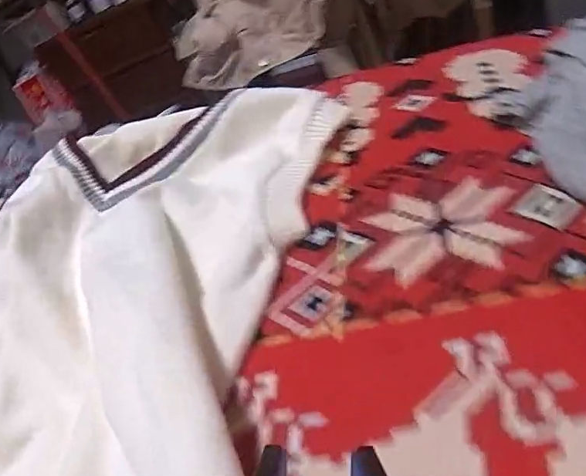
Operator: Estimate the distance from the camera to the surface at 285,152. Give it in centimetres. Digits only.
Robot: 43.7
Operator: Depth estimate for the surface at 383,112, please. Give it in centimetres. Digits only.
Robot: 45.4
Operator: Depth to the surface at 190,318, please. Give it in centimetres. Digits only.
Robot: 29.9
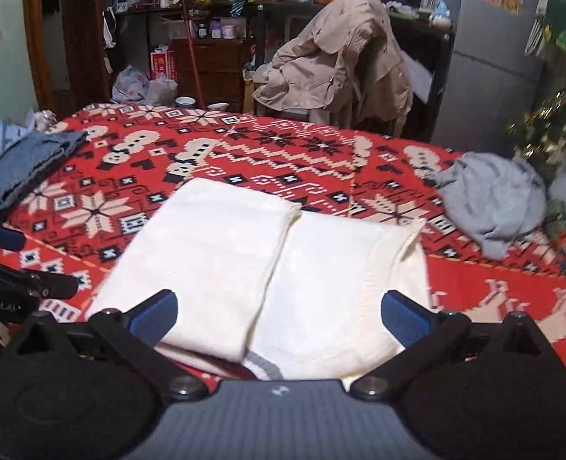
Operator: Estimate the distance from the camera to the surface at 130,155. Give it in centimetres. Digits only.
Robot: 46.2
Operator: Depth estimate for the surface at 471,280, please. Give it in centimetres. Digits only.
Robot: 30.0
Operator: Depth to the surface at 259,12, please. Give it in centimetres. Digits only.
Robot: 132.3
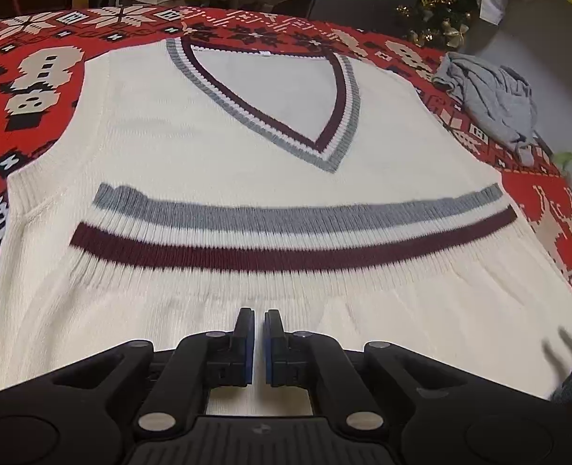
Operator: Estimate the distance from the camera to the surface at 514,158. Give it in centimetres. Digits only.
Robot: 39.7
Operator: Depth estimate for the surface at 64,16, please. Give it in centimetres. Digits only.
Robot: 32.1
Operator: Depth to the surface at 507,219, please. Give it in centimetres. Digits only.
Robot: 28.0
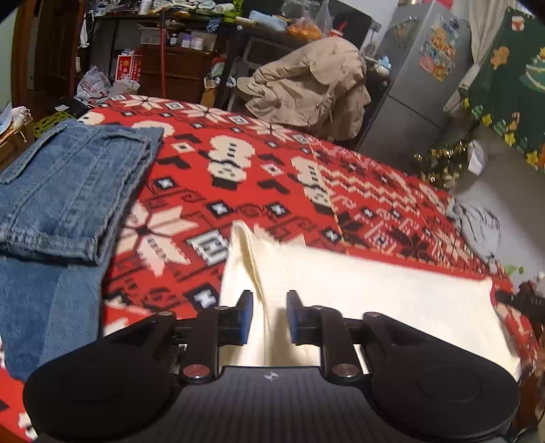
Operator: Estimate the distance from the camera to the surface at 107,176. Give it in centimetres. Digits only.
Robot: 19.1
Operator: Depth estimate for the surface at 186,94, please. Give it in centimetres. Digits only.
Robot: 141.7
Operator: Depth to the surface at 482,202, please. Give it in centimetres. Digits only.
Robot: 106.7
